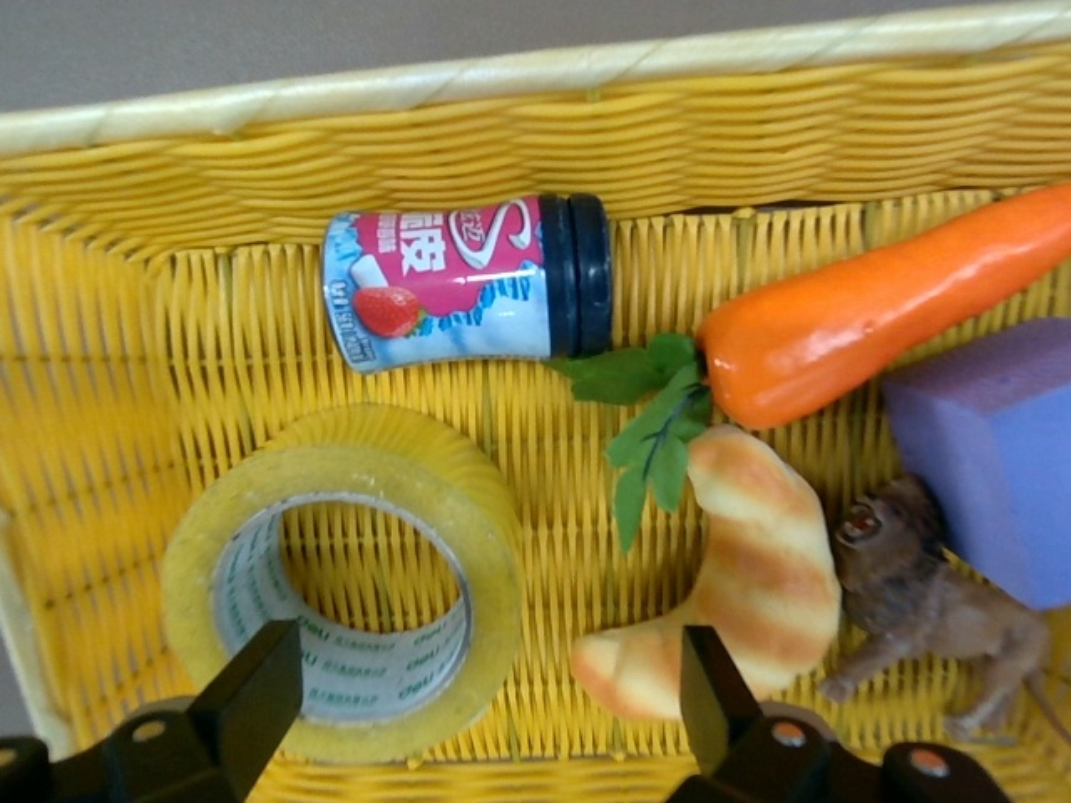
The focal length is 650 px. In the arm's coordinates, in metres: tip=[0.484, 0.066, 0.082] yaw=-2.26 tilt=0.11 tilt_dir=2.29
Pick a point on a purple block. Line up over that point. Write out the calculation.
Purple block: pixel (996, 452)
Going straight down, the gripper lands at: (505, 571)
Error right in the image ≈ 0.135 m
Error up in the image ≈ 0.042 m
Image right, in the arm's axes = (cos(yaw), sin(yaw)) = (cos(-2.26), sin(-2.26)) = (-0.636, -0.772)
Image up, in the arm's axes = (-sin(yaw), cos(yaw)) = (0.772, -0.636)
Move = error right * image right + error up * image up = 0.135 * (-0.636, -0.772) + 0.042 * (0.772, -0.636) = (-0.053, -0.131) m
Target = tip + move = (0.484, 0.066) + (-0.053, -0.131) = (0.431, -0.065) m
Distance to move = sqrt((-0.053)^2 + (-0.131)^2) = 0.141 m
Already lined up (within 0.02 m)? 0.141 >= 0.02, so no
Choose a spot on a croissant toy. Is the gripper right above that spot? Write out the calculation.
Croissant toy: pixel (753, 586)
Going straight down, the gripper lands at: (505, 571)
Error right in the image ≈ 0.082 m
Error up in the image ≈ -0.014 m
Image right, in the arm's axes = (cos(yaw), sin(yaw)) = (cos(-2.26), sin(-2.26)) = (-0.636, -0.772)
Image up, in the arm's axes = (-sin(yaw), cos(yaw)) = (0.772, -0.636)
Move = error right * image right + error up * image up = 0.082 * (-0.636, -0.772) + (-0.014) * (0.772, -0.636) = (-0.063, -0.054) m
Target = tip + move = (0.484, 0.066) + (-0.063, -0.054) = (0.421, 0.012) m
Distance to move = sqrt((-0.063)^2 + (-0.054)^2) = 0.083 m
Lined up (within 0.02 m)? 0.083 >= 0.02, so no
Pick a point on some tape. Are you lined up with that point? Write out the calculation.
Tape: pixel (419, 460)
Going straight down, the gripper lands at: (505, 571)
Error right in the image ≈ -0.026 m
Error up in the image ≈ 0.034 m
Image right, in the arm's axes = (cos(yaw), sin(yaw)) = (cos(-2.26), sin(-2.26)) = (-0.636, -0.772)
Image up, in the arm's axes = (-sin(yaw), cos(yaw)) = (0.772, -0.636)
Move = error right * image right + error up * image up = -0.026 * (-0.636, -0.772) + 0.034 * (0.772, -0.636) = (0.043, -0.002) m
Target = tip + move = (0.484, 0.066) + (0.043, -0.002) = (0.527, 0.064) m
Distance to move = sqrt(0.043^2 + (-0.002)^2) = 0.043 m
Lined up (within 0.02 m)? 0.043 >= 0.02, so no
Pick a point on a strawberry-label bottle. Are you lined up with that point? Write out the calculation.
Strawberry-label bottle: pixel (461, 276)
Going straight down, the gripper lands at: (505, 571)
Error right in the image ≈ -0.011 m
Error up in the image ≈ 0.090 m
Image right, in the arm's axes = (cos(yaw), sin(yaw)) = (cos(-2.26), sin(-2.26)) = (-0.636, -0.772)
Image up, in the arm's axes = (-sin(yaw), cos(yaw)) = (0.772, -0.636)
Move = error right * image right + error up * image up = -0.011 * (-0.636, -0.772) + 0.090 * (0.772, -0.636) = (0.076, -0.049) m
Target = tip + move = (0.484, 0.066) + (0.076, -0.049) = (0.560, 0.017) m
Distance to move = sqrt(0.076^2 + (-0.049)^2) = 0.090 m
Lined up (within 0.02 m)? 0.090 >= 0.02, so no
